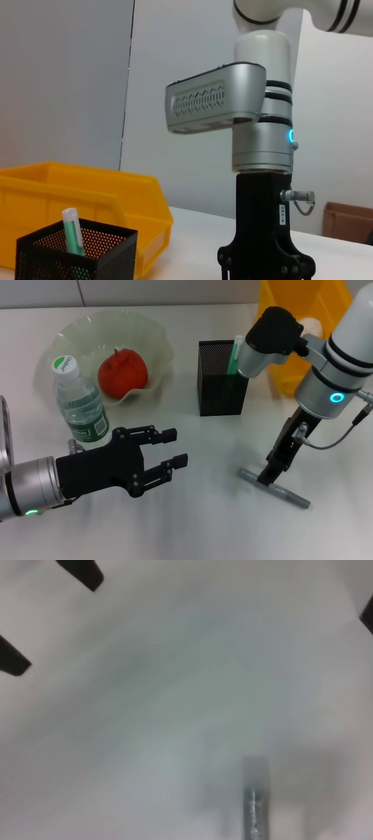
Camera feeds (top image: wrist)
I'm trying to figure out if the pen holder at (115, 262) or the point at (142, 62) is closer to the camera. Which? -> pen holder at (115, 262)
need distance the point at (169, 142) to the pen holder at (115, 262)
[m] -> 0.606
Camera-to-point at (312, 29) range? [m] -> 2.649
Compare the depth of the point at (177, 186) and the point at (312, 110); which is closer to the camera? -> point at (177, 186)
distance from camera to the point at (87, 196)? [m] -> 0.408
